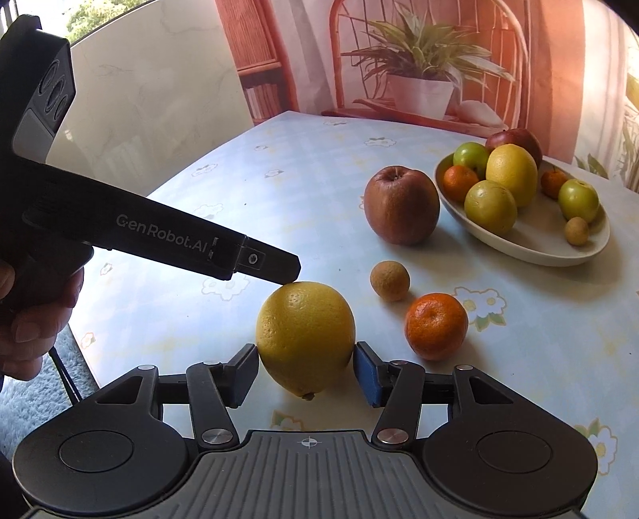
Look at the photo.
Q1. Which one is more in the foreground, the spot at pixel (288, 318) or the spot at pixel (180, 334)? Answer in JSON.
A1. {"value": "spot at pixel (288, 318)"}

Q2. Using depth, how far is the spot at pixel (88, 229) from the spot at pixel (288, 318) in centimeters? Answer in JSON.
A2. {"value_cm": 8.4}

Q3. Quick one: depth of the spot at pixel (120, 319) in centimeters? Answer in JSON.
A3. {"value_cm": 25.1}

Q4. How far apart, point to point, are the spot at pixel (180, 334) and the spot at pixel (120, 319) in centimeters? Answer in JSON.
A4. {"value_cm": 8.5}

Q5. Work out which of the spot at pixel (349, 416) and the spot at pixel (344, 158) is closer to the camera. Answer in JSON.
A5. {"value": "spot at pixel (349, 416)"}

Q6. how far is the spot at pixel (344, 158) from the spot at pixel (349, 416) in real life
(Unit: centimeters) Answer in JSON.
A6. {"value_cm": 32.3}

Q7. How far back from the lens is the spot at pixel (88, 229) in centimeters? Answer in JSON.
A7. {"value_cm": 7.4}

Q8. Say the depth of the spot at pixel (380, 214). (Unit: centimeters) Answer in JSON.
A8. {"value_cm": 22.1}

